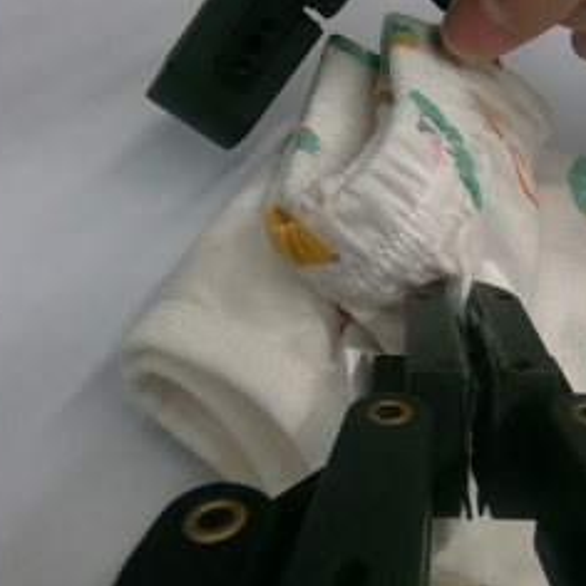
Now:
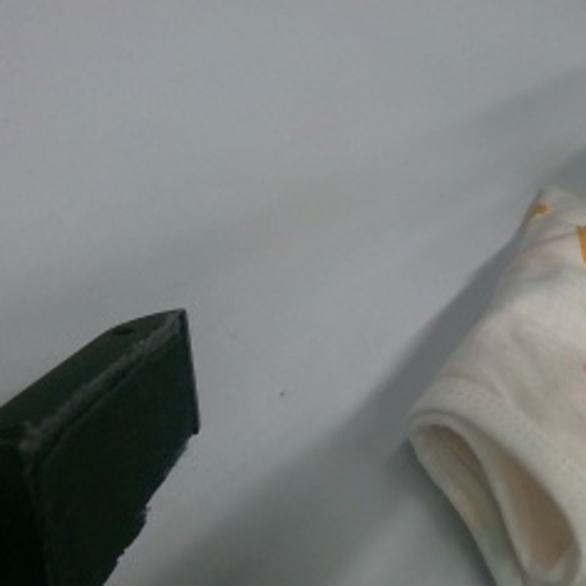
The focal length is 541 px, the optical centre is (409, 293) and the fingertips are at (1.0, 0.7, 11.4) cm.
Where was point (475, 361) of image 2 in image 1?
[181, 275]
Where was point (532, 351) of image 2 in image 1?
[258, 243]
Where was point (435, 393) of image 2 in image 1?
[135, 330]
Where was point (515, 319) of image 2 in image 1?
[239, 213]
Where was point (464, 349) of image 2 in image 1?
[177, 267]
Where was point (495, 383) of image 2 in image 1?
[201, 293]
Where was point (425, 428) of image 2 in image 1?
[138, 382]
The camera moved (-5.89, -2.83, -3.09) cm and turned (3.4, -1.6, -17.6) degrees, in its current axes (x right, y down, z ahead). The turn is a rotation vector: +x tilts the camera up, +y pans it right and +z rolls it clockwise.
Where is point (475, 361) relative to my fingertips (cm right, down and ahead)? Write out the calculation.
Match in image 1: (181, 275)
Lens distortion: small
Corrected for the turn = (181, 275) rotated by (-3.4, 1.6, 17.6) degrees = (210, 242)
Parallax in x = 210 - 475 = -265 px
Pixels from centre = 210 - 409 = -199 px
Depth = (focal length * move right - pixels from centre * move ahead) / parallax = (541 * (-5.89) - (-199) * (-3.09)) / (-265) = (-3186.49 - 614.91) / (-265) = -3801.4 / (-265) = 14.3 cm
Right of the camera = (x - centre x) * depth / focal length = (475 - 409) * 14.3 / 541 = 1.7 cm
Down from the camera = (y - centre y) * depth / focal length = (361 - 293) * 14.3 / 541 = 1.8 cm
Offset = (right, down, depth) - fingertips = (1.7, 1.8, 14.3) - (1.0, 0.7, 11.4) = (0.7, 1.1, 2.9) cm
Would the fingertips close on that exact spot? no
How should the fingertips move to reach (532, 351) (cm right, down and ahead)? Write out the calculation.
Match in image 1: (258, 243)
Lens distortion: small
Corrected for the turn = (258, 243) rotated by (-3.4, 1.6, 17.6) degrees = (292, 235)
Parallax in x = 292 - 532 = -240 px
Pixels from centre = 292 - 409 = -117 px
Depth = (focal length * move right - pixels from centre * move ahead) / parallax = (541 * (-5.89) - (-117) * (-3.09)) / (-240) = (-3186.49 - 361.53) / (-240) = -3548.02 / (-240) = 14.8 cm
Right of the camera = (x - centre x) * depth / focal length = (532 - 409) * 14.8 / 541 = 3.4 cm
Down from the camera = (y - centre y) * depth / focal length = (351 - 293) * 14.8 / 541 = 1.6 cm
Offset = (right, down, depth) - fingertips = (3.4, 1.6, 14.8) - (1.0, 0.7, 11.4) = (2.4, 0.9, 3.4) cm
Would the fingertips close on that exact spot? no
